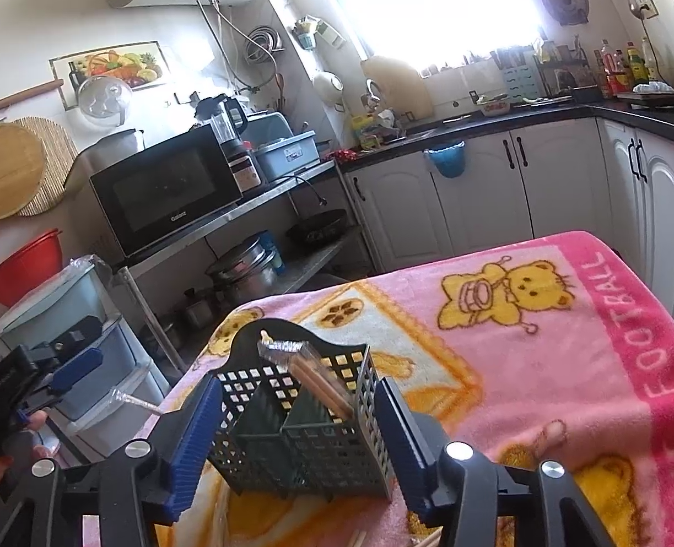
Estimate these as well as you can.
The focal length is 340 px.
1. Give the pixel coordinates of a dark green utensil basket.
[301, 434]
2. Tell me how far it is between point [76, 526] and the microwave at [169, 196]. In cm, please.
Roughly 92.3 centimetres
3. Find a pink blanket and give the pixel.
[576, 379]
4. Pick the farther one: point [444, 324] or point [512, 530].
Point [444, 324]
